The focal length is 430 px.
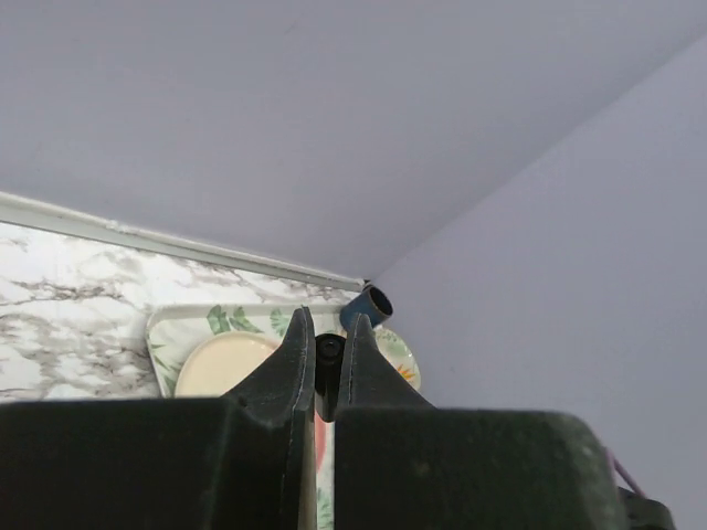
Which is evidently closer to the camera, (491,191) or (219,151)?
(219,151)

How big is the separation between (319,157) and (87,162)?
0.899 ft

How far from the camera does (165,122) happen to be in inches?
17.98

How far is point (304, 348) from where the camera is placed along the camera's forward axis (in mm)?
109

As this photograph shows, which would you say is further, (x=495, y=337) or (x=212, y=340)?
(x=495, y=337)

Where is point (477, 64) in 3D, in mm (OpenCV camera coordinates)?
(155, -262, 548)

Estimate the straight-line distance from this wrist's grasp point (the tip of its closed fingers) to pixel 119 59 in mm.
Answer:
378

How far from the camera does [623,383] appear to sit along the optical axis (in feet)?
2.200

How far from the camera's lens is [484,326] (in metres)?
0.819

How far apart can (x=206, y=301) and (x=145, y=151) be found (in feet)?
0.666

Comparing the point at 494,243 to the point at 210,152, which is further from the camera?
the point at 494,243

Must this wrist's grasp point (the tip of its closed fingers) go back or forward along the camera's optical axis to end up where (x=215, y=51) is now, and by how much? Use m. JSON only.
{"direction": "forward", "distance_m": 0.263}

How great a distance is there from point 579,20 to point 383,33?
0.279m

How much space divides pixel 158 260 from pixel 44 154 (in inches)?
6.81

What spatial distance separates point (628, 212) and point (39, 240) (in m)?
0.820

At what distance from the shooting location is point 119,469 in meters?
0.031

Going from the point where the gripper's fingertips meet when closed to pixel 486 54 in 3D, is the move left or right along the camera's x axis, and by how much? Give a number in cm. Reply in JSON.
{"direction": "right", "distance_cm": 17.0}

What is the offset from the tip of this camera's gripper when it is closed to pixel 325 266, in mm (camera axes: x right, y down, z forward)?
(-55, -26, 707)

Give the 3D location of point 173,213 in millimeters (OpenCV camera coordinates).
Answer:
(-244, -76, 577)

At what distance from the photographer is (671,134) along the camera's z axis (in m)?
0.680

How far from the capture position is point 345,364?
0.323 ft

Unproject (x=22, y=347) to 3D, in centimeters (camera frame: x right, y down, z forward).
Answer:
(-30.0, 6.9, 38.5)

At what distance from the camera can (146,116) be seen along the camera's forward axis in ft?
1.456

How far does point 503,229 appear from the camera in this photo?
82.4 cm

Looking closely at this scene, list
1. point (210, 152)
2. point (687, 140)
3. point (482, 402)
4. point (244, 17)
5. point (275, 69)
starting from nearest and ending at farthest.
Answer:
1. point (244, 17)
2. point (275, 69)
3. point (210, 152)
4. point (687, 140)
5. point (482, 402)

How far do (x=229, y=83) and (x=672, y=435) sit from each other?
2.484 feet

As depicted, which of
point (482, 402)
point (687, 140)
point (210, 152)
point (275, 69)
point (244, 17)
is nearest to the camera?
point (244, 17)
